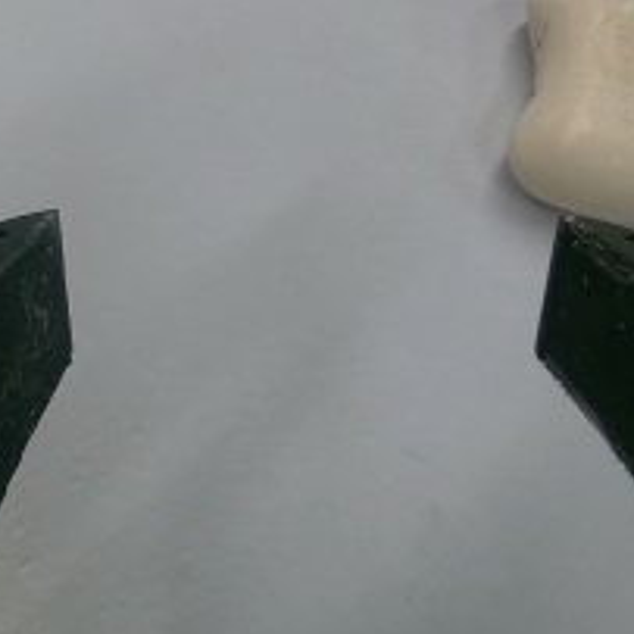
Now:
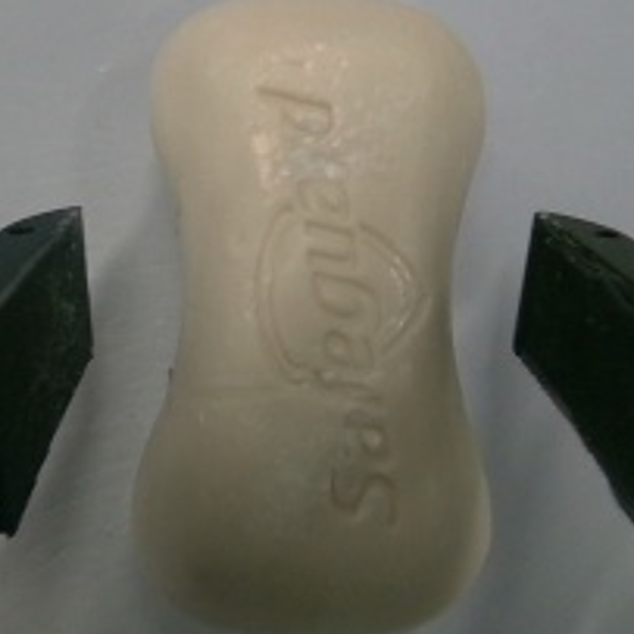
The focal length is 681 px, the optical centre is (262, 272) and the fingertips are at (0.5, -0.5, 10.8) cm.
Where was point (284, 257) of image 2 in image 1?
[605, 35]
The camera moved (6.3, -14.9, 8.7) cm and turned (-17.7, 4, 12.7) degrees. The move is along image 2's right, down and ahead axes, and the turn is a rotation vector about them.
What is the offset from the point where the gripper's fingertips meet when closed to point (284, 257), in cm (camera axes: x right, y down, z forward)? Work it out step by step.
In image 1: (605, 35)
Lens distortion: small
Without the rotation = (605, 35) rotated by (17.7, -4, -12.7) degrees = (513, -307)
Disparity in y = -307 − 257 = -564 px
Pixels from centre = -307 − 272 = -579 px
Depth = (focal length × move down − pixels from centre × move ahead) ÷ disparity = (681 × (-14.9) − (-579) × 8.7) ÷ (-564) = (-10146.9 − (-5037.3)) ÷ (-564) = -5109.6 ÷ (-564) = 9.1 cm
Right of the camera = (x − centre x) × depth ÷ focal length = (284 − 262) × 9.1 ÷ 681 = 0.3 cm
Down from the camera = (y − centre y) × depth ÷ focal length = (257 − 272) × 9.1 ÷ 681 = -0.2 cm
Offset = (right, down, depth) − fingertips = (0.3, -0.2, 9.1) − (0.5, -0.5, 10.8) = (-0.2, 0.3, -1.7) cm
Is that point where the fingertips would close? yes
